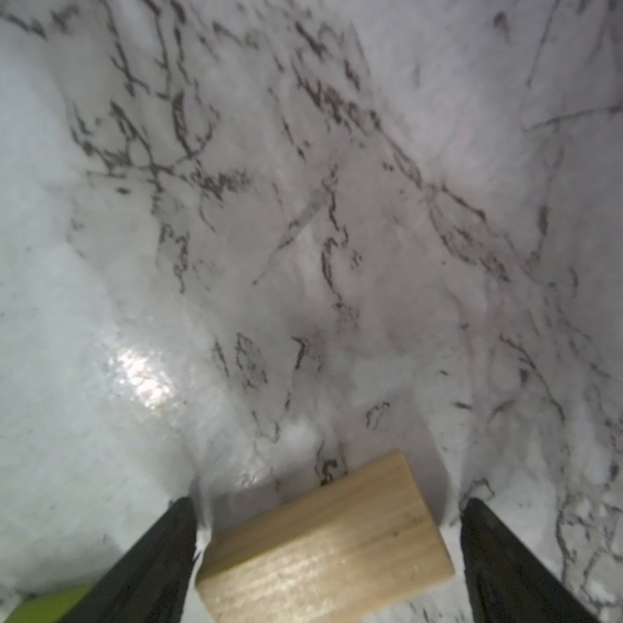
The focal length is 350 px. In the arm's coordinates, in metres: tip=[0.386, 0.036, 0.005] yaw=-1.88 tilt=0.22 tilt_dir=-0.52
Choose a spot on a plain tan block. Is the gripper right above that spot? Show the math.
Plain tan block: at (349, 550)
Going straight down, the gripper lands at: (324, 521)
Error right in the image ≈ 0.006 m
Error up in the image ≈ 0.001 m
Image right, in the arm's axes = (cos(yaw), sin(yaw)) = (cos(-1.88), sin(-1.88)) = (-0.304, -0.953)
Image up, in the arm's axes = (-sin(yaw), cos(yaw)) = (0.953, -0.304)
Move = error right * image right + error up * image up = 0.006 * (-0.304, -0.953) + 0.001 * (0.953, -0.304) = (-0.001, -0.006) m
New position = tip + move = (0.386, 0.036) + (-0.001, -0.006) = (0.385, 0.030) m
Length of the move = sqrt((-0.001)^2 + (-0.006)^2) = 0.006 m
Lined up (within 0.02 m)? 0.006 < 0.02, so yes
